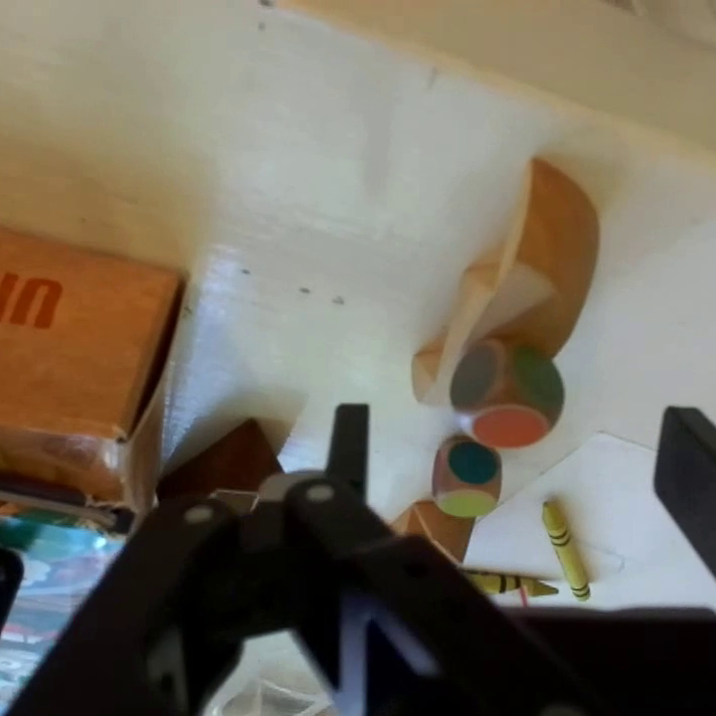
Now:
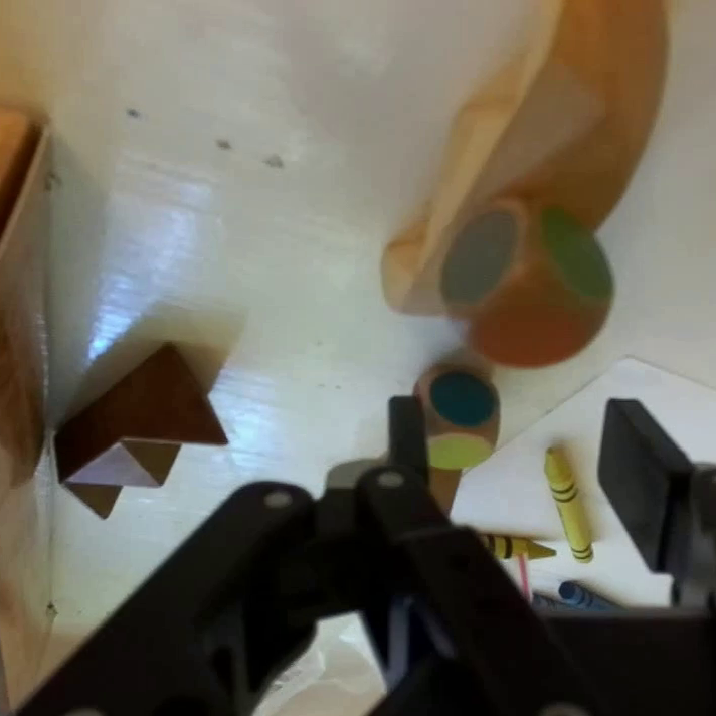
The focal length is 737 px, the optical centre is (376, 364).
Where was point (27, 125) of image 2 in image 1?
[177, 281]
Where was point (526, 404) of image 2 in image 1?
[524, 466]
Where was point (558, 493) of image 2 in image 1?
[554, 538]
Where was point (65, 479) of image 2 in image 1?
hidden
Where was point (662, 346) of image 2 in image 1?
[626, 424]
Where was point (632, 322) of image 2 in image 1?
[601, 407]
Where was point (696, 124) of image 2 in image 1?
[628, 279]
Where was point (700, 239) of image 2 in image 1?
[643, 351]
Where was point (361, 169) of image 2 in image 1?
[398, 305]
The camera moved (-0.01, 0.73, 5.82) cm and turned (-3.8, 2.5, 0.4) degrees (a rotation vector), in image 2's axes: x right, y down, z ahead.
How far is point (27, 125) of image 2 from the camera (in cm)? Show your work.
In image 1: (177, 281)
Lens distortion: small
With the camera's turn undone = (177, 281) rotated by (3.8, -2.5, -0.4) degrees = (139, 231)
Shift in x = 139 - 27 = 112 px
Pixels from centre = 139 - 376 = -237 px
Depth = (focal length * move right - pixels from centre * move ahead) / shift = (737 * (-0.01) - (-237) * 5.82) / 112 = (-7.37 - (-1379.34)) / 112 = 1371.97 / 112 = 12.2 cm
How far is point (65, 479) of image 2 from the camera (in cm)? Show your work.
In image 1: hidden, so can't triangulate
Estimated depth ≈ 19.3 cm
